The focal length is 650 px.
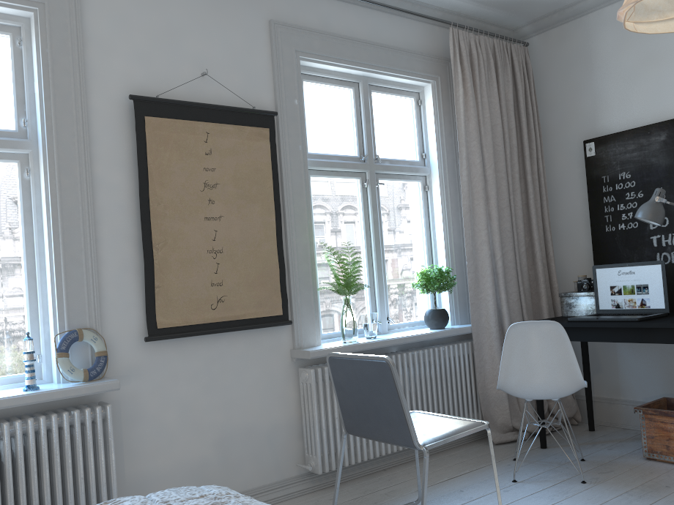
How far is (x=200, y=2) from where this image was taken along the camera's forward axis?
331cm

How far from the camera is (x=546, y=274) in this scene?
4.42 metres

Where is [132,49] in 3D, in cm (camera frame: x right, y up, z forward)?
(-96, 95, 308)

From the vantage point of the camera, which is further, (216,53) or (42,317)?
(216,53)

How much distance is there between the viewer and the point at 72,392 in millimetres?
2605

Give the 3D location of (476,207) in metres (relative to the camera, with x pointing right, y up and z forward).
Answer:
(0.89, 0.29, 4.11)

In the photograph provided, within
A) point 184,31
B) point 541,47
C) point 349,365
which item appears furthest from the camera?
point 541,47

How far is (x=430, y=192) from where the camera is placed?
429 cm

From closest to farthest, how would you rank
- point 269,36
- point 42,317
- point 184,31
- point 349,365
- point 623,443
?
point 349,365 < point 42,317 < point 184,31 < point 269,36 < point 623,443

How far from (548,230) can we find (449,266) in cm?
79

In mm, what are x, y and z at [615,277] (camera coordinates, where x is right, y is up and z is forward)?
(1651, -146, 3829)

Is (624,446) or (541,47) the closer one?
(624,446)

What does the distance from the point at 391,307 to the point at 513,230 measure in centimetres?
97

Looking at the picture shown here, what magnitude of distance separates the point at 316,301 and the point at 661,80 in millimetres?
2508

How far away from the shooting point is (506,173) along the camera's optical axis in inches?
167

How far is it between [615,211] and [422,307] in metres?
1.39

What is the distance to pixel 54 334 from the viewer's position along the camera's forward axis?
9.07ft

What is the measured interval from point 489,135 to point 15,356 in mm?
2984

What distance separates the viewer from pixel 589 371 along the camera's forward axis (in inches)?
165

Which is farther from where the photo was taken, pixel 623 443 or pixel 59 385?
pixel 623 443

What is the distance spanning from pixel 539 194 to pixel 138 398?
2.95 meters

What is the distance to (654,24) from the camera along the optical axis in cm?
148

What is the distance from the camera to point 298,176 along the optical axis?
356 cm
